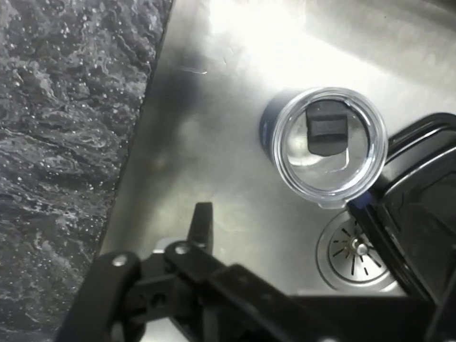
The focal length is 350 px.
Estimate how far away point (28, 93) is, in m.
0.215
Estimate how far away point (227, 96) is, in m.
0.358
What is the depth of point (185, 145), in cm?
36.8
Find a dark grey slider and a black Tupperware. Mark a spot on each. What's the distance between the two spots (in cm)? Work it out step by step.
Dark grey slider: at (326, 128), depth ≈ 26.8 cm
Black Tupperware: at (450, 190), depth ≈ 34.3 cm
Offset in the image plane ≈ 14.8 cm
Depth offset = 34.3 - 26.8 = 7.5 cm
Distance = sqrt(offset in the image plane^2 + depth offset^2) = sqrt(14.8^2 + 7.5^2) = 16.6 cm
